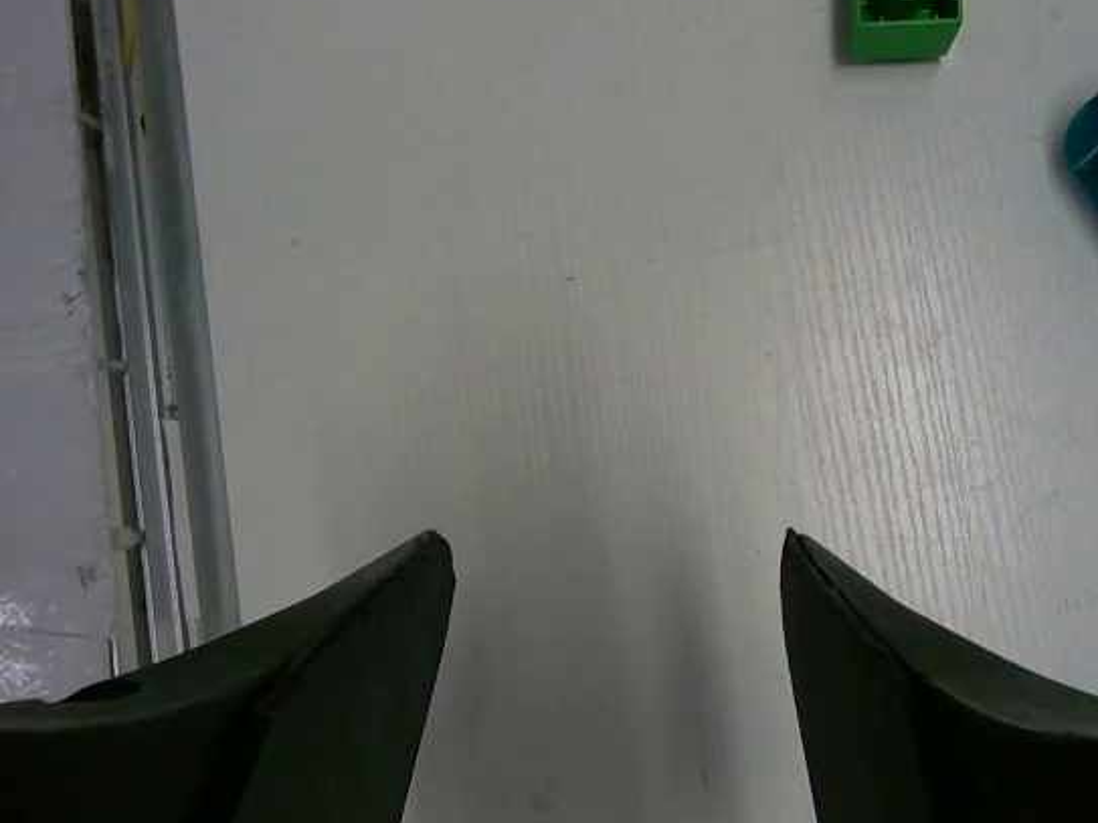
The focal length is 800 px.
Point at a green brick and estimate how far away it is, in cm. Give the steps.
Location: (904, 9)
Edges: (846, 15), (961, 15)
Size in the image = 961 - 846 = 115 px
Real size: about 3.5 cm
Depth = focal length * real size / size in the image = 800 * 3.5 / 115 = 24.3 cm
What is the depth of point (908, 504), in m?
0.256
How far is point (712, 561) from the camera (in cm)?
26.2
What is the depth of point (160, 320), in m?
0.297
